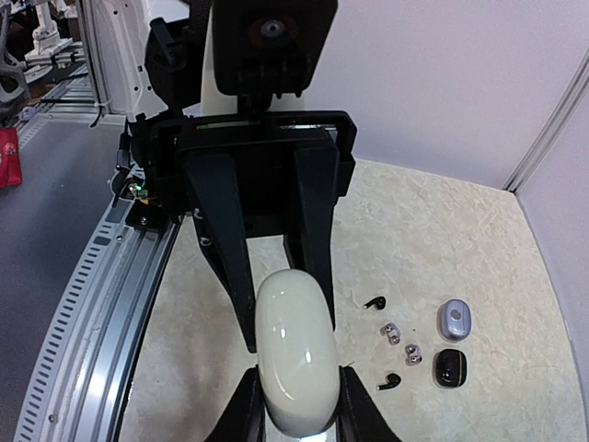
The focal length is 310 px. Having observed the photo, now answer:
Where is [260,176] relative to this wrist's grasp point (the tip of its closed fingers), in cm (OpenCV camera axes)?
(-1.7, -7.3, 5.1)

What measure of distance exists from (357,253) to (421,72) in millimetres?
359

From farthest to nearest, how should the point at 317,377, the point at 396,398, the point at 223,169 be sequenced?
the point at 396,398, the point at 223,169, the point at 317,377

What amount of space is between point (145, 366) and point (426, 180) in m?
0.598

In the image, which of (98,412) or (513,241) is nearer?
(98,412)

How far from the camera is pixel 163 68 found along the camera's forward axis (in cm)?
21.3

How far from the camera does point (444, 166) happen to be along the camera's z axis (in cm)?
67.4

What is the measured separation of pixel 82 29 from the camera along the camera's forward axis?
45.3 centimetres

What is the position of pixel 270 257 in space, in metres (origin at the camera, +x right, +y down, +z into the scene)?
(-0.036, 0.053, 0.443)

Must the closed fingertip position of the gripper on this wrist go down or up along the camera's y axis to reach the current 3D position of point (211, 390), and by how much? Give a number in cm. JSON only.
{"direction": "down", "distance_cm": 14.3}

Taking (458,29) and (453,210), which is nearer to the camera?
(458,29)

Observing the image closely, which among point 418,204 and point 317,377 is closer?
point 317,377

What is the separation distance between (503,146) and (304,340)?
2.445ft

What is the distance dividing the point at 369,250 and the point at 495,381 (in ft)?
0.942

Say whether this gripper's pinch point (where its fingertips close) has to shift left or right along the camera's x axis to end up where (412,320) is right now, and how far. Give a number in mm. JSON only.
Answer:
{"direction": "right", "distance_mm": 163}

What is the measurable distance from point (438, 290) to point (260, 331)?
43.1cm

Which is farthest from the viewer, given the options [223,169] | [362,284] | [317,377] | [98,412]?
[362,284]

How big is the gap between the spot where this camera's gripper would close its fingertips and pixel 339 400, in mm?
18

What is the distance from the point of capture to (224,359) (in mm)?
341

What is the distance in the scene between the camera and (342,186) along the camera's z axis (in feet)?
0.563

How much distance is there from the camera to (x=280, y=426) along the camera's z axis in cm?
7.4

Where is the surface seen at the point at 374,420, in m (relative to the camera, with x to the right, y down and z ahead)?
(0.018, 0.047, 0.061)

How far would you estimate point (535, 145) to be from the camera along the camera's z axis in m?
0.583

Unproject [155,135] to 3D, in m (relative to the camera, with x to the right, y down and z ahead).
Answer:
(-0.064, -0.038, 0.131)

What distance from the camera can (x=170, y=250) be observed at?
0.429m

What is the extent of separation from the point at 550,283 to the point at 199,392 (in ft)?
2.174

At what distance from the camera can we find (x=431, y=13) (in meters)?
0.424
